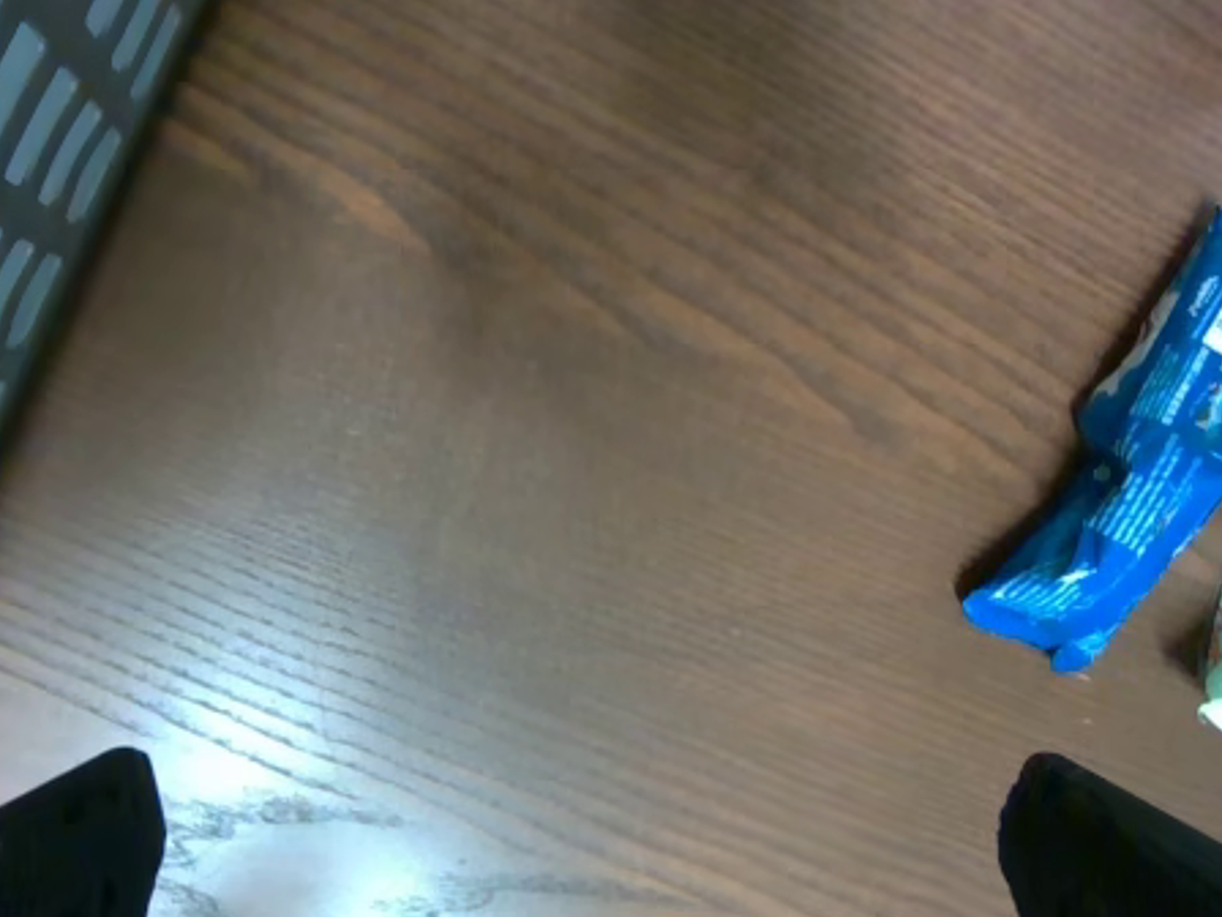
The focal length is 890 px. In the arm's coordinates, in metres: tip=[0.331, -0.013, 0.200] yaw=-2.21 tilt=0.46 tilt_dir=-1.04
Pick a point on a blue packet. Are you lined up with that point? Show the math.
Blue packet: pixel (1174, 413)
Going straight down, the gripper lands at: (453, 569)
Error right in the picture ~ 0.240 m
Error up in the picture ~ 0.055 m
Picture right, in the arm's axes = (cos(yaw), sin(yaw)) = (cos(-2.21), sin(-2.21)) = (-0.597, -0.803)
Picture up, in the arm's axes = (-sin(yaw), cos(yaw)) = (0.803, -0.597)
Move = error right * picture right + error up * picture up = 0.240 * (-0.597, -0.803) + 0.055 * (0.803, -0.597) = (-0.099, -0.226) m
Target = tip + move = (0.331, -0.013) + (-0.099, -0.226) = (0.232, -0.239) m
Length of the move = sqrt((-0.099)**2 + (-0.226)**2) = 0.247 m
Lined up (within 0.02 m)? 0.247 >= 0.02, so no
